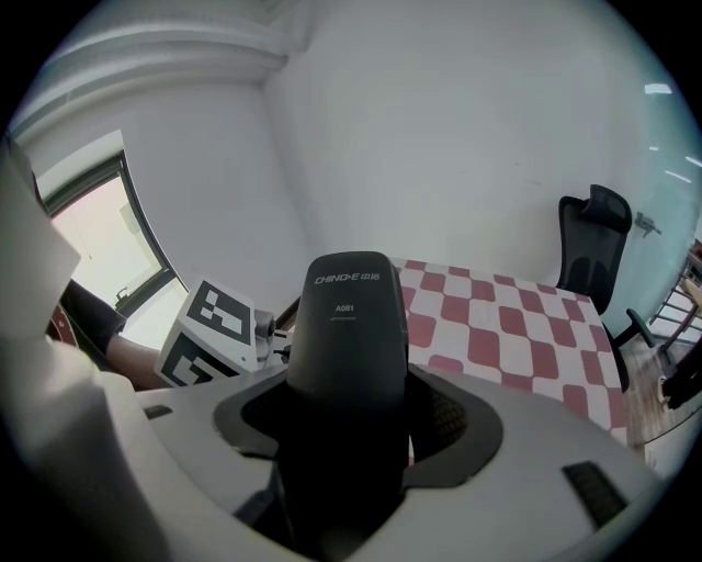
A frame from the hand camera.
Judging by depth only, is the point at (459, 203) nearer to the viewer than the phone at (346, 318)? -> No.
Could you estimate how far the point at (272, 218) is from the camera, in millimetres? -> Around 1170 mm.
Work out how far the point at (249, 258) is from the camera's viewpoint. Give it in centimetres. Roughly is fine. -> Around 107 cm.
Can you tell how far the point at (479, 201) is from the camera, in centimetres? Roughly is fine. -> Around 69 cm.
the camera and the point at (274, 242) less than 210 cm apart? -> Yes.
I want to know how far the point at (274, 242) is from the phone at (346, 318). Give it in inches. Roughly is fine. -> Around 53 in.
